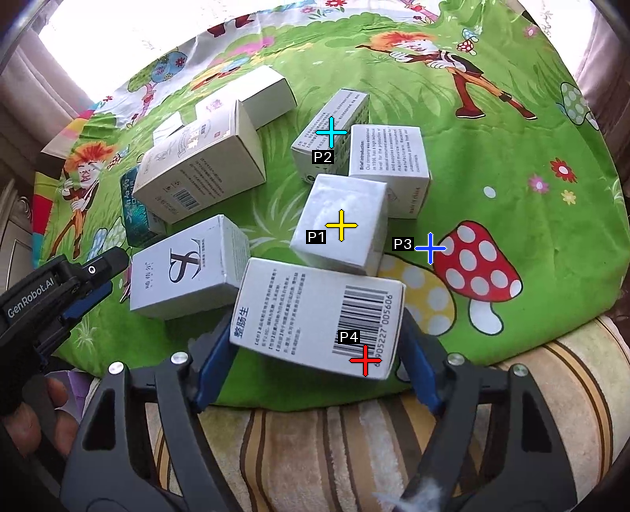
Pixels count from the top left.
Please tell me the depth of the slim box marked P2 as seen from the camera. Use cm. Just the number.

13.7

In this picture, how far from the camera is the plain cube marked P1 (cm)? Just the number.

9.9

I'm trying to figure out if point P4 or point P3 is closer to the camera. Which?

point P4

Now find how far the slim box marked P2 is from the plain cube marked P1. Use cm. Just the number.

7.2

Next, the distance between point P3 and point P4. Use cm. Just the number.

8.1

